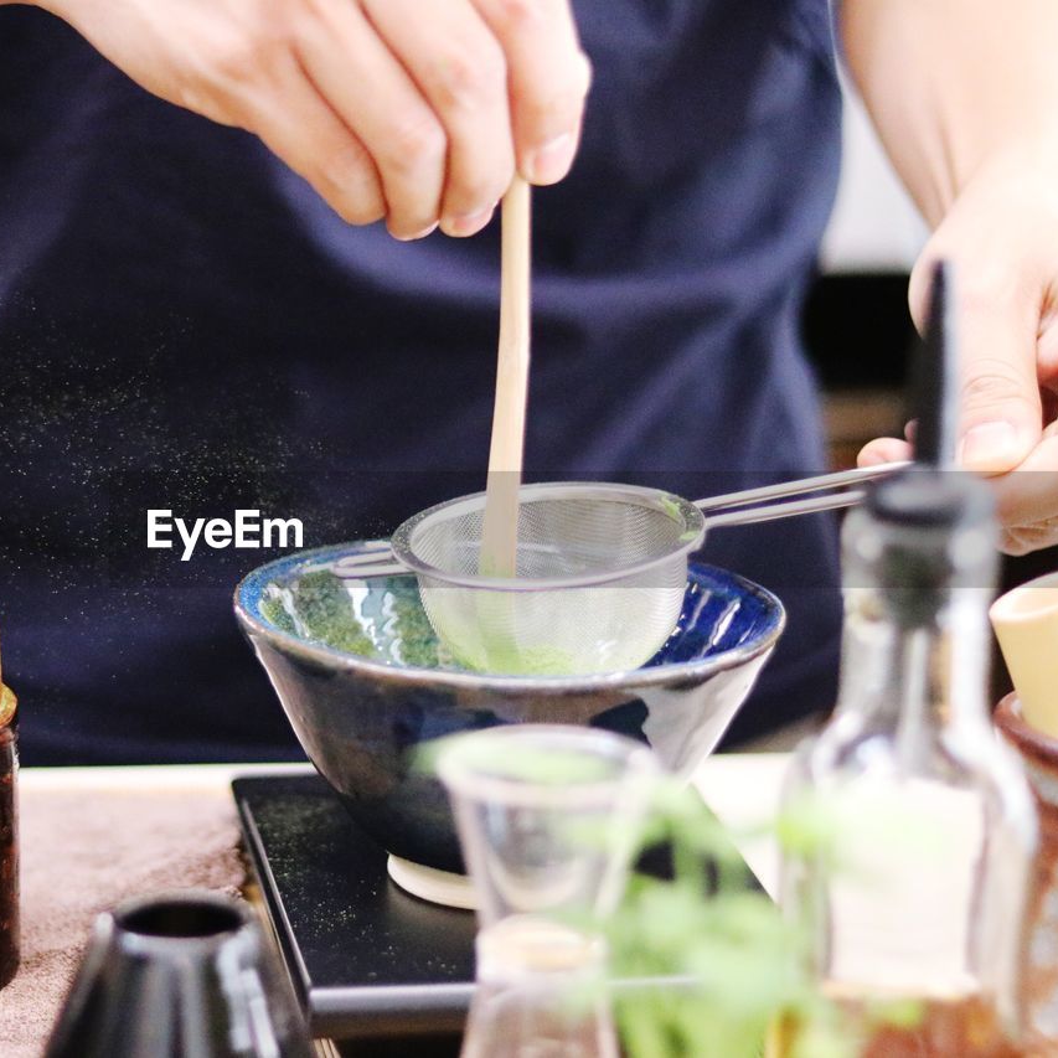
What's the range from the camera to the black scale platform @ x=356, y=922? Roughly 71.8cm.
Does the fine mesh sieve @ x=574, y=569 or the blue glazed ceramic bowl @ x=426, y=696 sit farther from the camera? Farther: the fine mesh sieve
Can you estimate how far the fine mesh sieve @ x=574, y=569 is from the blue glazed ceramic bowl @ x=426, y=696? They're about 12.2cm apart.
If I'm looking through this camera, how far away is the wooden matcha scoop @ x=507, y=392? I'd say 76.1cm.
